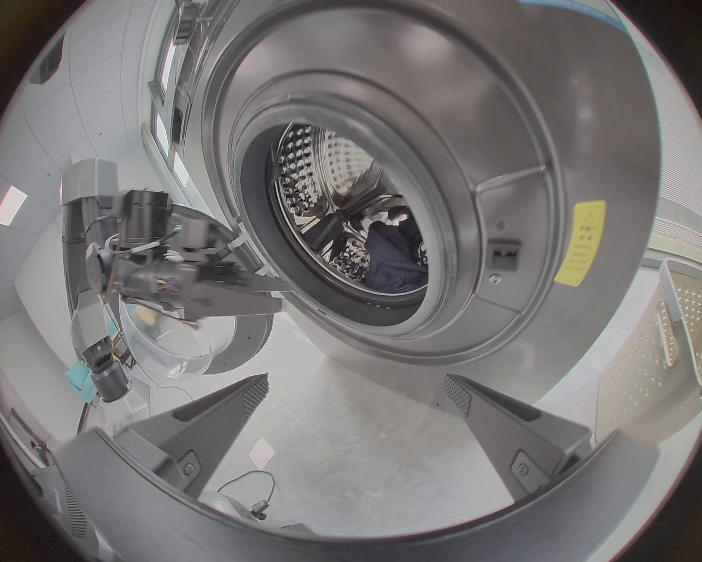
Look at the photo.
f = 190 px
Along the camera's viewing axis, point x=397, y=393 is 48.5 cm out.
Checking point x=284, y=226 against point x=471, y=362, the farther from the camera turns out to be point x=284, y=226.
Looking through the camera, point x=197, y=167 is about 24.9 cm away.
Between point x=405, y=144 and point x=293, y=428, the greater distance from the camera belongs to point x=293, y=428.
